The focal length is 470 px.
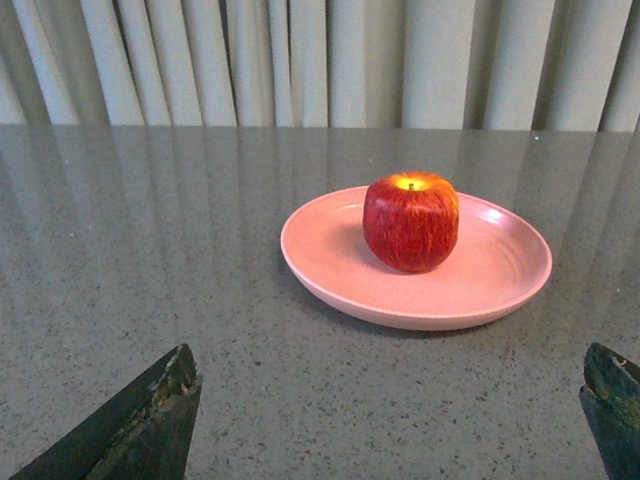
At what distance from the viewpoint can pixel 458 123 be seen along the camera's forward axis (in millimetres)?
727

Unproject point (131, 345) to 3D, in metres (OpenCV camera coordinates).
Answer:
(-0.113, 0.064, 0.281)

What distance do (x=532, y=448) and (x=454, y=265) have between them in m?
0.159

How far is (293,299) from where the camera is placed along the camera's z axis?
321mm

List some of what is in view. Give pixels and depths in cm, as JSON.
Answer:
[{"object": "apple", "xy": [410, 222], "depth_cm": 30.7}]

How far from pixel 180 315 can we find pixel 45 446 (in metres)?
0.107

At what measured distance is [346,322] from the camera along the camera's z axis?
0.297 meters

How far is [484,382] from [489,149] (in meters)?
0.457

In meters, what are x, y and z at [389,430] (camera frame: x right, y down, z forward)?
(0.034, 0.093, 0.223)

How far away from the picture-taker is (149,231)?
0.415 m

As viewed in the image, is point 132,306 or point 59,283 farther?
point 59,283

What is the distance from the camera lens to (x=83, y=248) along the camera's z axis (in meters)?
0.390

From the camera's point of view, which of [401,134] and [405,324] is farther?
[401,134]

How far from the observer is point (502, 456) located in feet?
0.682

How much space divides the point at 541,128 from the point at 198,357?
0.685 m

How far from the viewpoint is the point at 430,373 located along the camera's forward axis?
256mm

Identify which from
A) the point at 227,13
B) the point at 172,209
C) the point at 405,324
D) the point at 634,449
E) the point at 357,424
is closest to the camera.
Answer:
the point at 634,449

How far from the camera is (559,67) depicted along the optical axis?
69.1cm
